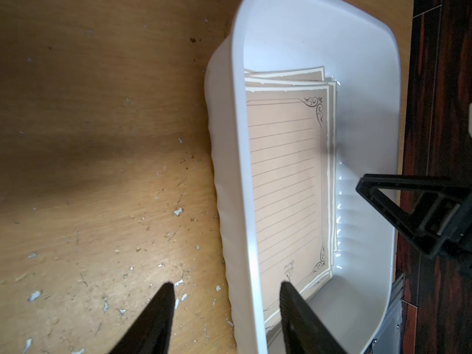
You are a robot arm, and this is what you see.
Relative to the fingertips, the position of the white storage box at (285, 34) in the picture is higher.
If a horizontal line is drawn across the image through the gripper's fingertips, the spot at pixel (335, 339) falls below it.
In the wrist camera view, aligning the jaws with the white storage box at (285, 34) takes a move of 5.0 centimetres right and 11.3 centimetres up.
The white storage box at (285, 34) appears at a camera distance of 15.7 centimetres.
